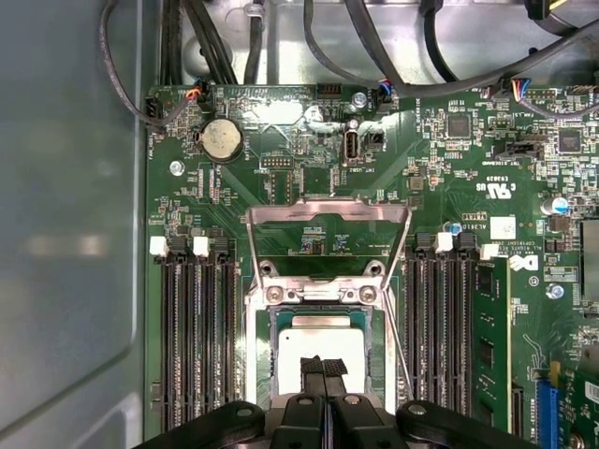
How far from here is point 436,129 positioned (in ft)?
0.63

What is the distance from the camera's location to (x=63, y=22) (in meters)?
0.13

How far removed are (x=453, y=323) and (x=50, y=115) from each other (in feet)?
0.63

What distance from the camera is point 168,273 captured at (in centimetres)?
18.6

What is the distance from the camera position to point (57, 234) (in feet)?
0.41

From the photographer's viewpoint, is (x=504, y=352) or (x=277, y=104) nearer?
(x=504, y=352)

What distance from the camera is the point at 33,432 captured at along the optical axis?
114mm

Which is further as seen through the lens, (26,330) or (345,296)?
(345,296)

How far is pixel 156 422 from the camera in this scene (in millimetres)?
187

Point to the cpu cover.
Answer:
(328, 207)

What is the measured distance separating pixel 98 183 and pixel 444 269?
16.4 centimetres

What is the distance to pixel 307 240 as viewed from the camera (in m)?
0.19

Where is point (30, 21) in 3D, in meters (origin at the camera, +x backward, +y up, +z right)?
(-0.113, 0.064, -0.083)

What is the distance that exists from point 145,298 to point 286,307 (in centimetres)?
7.2

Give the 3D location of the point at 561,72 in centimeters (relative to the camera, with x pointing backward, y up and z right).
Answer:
(-20.5, 8.8, 14.6)

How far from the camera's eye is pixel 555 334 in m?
0.19

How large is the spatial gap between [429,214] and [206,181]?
0.12 metres

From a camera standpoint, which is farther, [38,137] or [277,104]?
[277,104]
